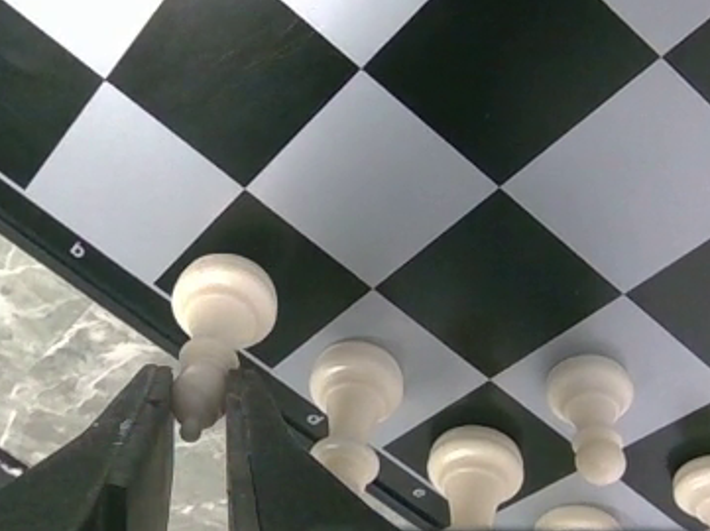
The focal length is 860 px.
Taking x as the pixel column, increasing rightward, which object would argmax over x return: the white pawn at (223, 288) or the small cream pawn at (476, 474)? Answer: the small cream pawn
Reading the image line by line, starting at the top like a page of text, which of the small cream pawn at (476, 474) or the white pawn at (223, 288) comes later? Answer: the small cream pawn
If the image were rotated a full 360 degrees, which side would the white pawn at (223, 288) be on, right or left? Answer: left
In a list sorted by decreasing x-coordinate, would an object exactly at the image centre come before or after the small cream pawn at (476, 474)? Answer: after
